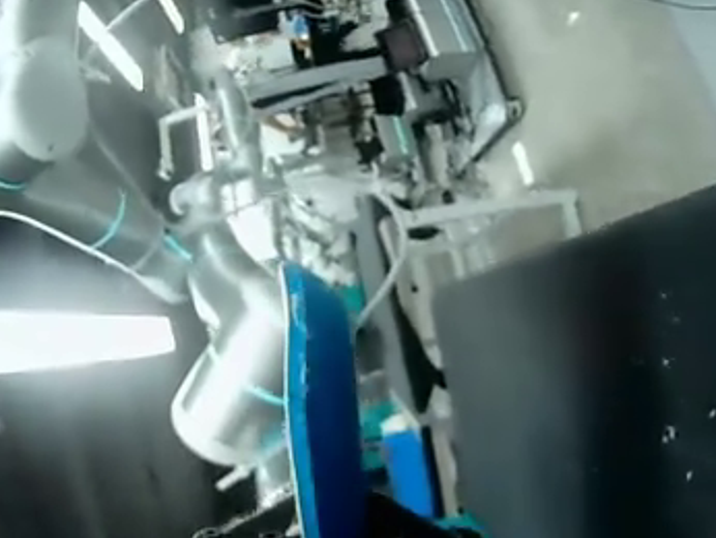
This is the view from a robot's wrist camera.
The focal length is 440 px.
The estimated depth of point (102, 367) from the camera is 3.776m.
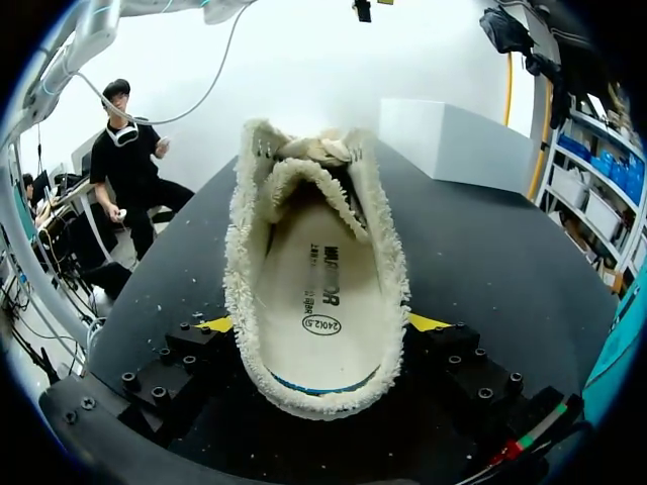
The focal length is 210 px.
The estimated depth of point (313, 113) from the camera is 1.264m.
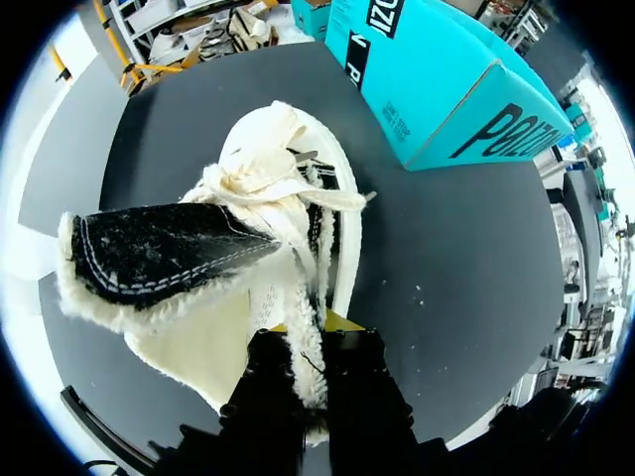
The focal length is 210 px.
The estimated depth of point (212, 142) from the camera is 0.194m.
